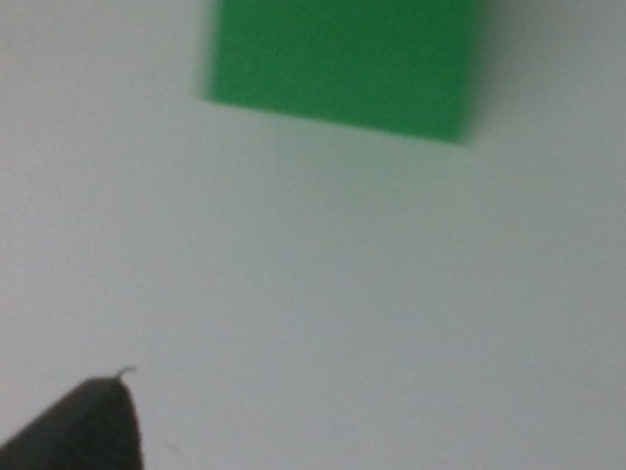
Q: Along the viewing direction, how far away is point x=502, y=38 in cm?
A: 22.7
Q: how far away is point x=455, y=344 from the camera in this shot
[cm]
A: 23.5
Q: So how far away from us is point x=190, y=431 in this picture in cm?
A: 24.4
